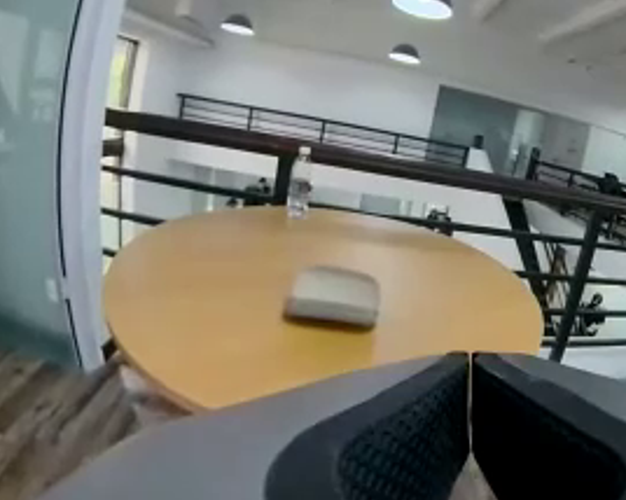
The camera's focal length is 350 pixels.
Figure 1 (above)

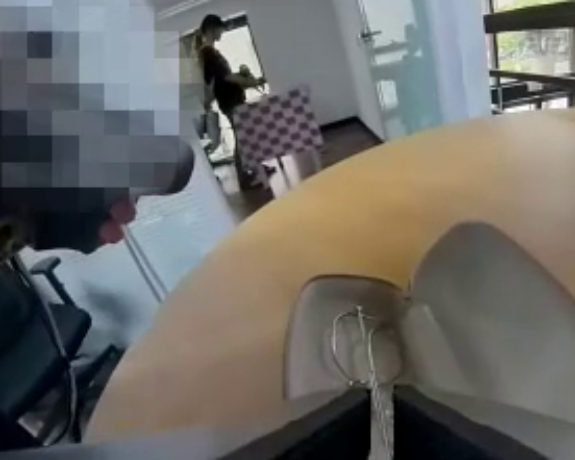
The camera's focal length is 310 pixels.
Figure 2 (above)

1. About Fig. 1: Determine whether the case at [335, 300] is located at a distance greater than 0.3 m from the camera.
Yes
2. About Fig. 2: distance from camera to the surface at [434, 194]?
0.33 m, roughly.
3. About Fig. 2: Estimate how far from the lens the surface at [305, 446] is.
That's 0.07 m.
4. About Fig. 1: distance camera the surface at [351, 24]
I'd estimate 5.69 m.
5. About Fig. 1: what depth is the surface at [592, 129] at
That's 5.14 m.
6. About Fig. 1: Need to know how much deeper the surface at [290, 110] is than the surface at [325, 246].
5.46 m behind.
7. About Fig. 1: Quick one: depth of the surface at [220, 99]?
6.66 m, roughly.
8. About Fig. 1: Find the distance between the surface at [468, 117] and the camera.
Maybe 5.70 m.
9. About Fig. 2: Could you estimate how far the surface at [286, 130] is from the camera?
About 2.52 m.
